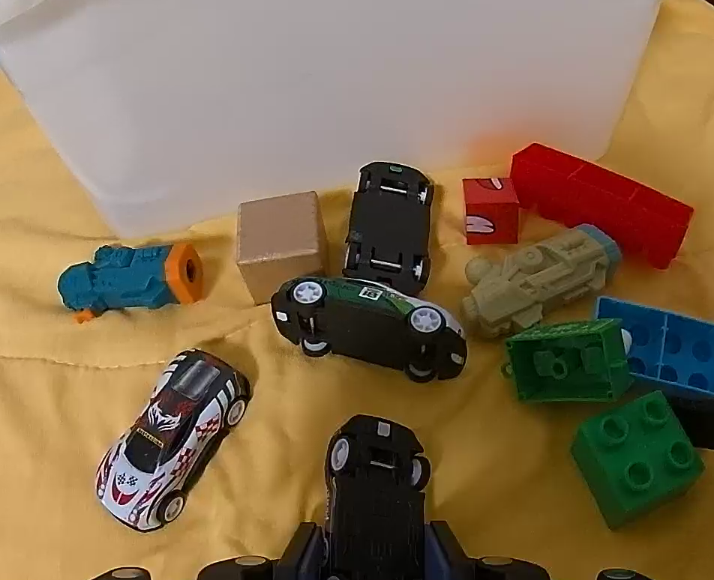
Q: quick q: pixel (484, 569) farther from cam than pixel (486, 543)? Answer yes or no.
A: No
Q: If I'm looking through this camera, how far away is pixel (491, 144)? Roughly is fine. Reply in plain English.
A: Roughly 235 mm.
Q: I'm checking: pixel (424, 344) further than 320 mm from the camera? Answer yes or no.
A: No
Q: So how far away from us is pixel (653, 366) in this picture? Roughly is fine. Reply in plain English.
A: 165 mm.
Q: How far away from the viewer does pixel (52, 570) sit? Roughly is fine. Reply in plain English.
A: 153 mm or so.
